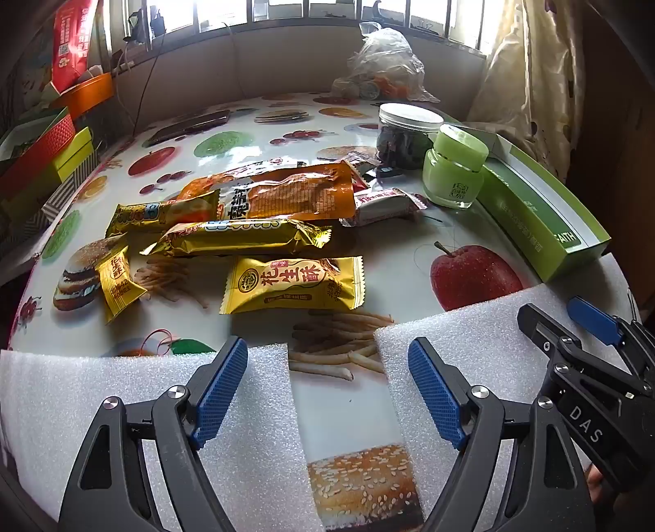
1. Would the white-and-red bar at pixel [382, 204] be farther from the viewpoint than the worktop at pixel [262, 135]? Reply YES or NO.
NO.
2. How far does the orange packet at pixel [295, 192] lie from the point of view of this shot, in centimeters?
About 17.4 cm.
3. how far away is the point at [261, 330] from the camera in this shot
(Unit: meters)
About 0.134 m.
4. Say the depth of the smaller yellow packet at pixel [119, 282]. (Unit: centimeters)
About 12.8 cm.
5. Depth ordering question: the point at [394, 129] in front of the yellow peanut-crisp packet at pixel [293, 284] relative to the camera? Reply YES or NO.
NO.
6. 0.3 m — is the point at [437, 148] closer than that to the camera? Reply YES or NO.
YES.
